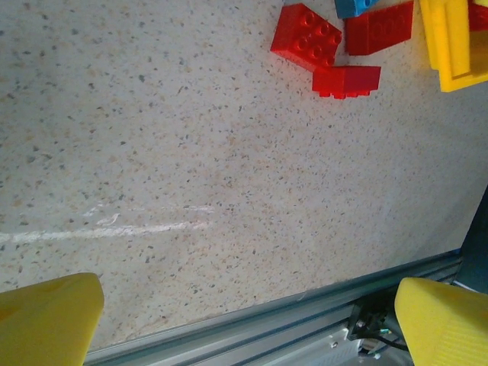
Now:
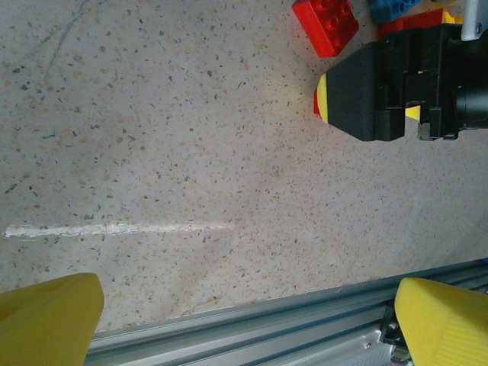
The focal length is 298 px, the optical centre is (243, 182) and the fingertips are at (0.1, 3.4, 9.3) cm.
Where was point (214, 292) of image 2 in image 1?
[163, 312]
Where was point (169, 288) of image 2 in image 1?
[109, 313]
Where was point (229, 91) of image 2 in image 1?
[167, 97]
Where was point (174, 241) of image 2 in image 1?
[111, 264]
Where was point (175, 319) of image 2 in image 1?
[118, 343]
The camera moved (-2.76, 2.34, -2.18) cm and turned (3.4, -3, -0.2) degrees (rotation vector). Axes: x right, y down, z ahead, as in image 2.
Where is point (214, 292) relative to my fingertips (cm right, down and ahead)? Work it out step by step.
In image 1: (163, 312)
Lens distortion: small
Corrected for the turn = (163, 312) rotated by (-3.4, 3, 0.2) degrees = (177, 332)
Shift in y = 332 - 292 = 40 px
Pixels from centre = 332 - 182 = 150 px
Depth = (focal length * move down - pixels from centre * move ahead) / shift = (298 * 2.34 - 150 * (-2.18)) / 40 = (697.32 - (-327)) / 40 = 1024.32 / 40 = 25.6 cm
Right of the camera = (x - centre x) * depth / focal length = (214 - 243) * 25.6 / 298 = -2.5 cm
Down from the camera = (y - centre y) * depth / focal length = (292 - 182) * 25.6 / 298 = 9.4 cm
From the fingertips = (right, down, depth) - fingertips = (-2.5, 9.4, 25.6) - (0.1, 3.4, 9.3) = (-2.6, 6.0, 16.3) cm
Would the fingertips close on that exact spot? no
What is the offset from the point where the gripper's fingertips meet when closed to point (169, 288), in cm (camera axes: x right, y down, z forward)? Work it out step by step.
In image 1: (109, 313)
Lens distortion: small
Corrected for the turn = (109, 313) rotated by (-3.4, 3, 0.2) degrees = (123, 331)
Shift in x = 123 - 169 = -46 px
Pixels from centre = 123 - 243 = -120 px
Depth = (focal length * move right - pixels from centre * move ahead) / shift = (298 * (-2.76) - (-120) * (-2.18)) / (-46) = (-822.48 - 261.6) / (-46) = -1084.08 / (-46) = 23.6 cm
Right of the camera = (x - centre x) * depth / focal length = (169 - 243) * 23.6 / 298 = -5.9 cm
Down from the camera = (y - centre y) * depth / focal length = (288 - 182) * 23.6 / 298 = 8.4 cm
From the fingertips = (right, down, depth) - fingertips = (-5.9, 8.4, 23.6) - (0.1, 3.4, 9.3) = (-6.0, 5.0, 14.3) cm
Would the fingertips close on that exact spot? no
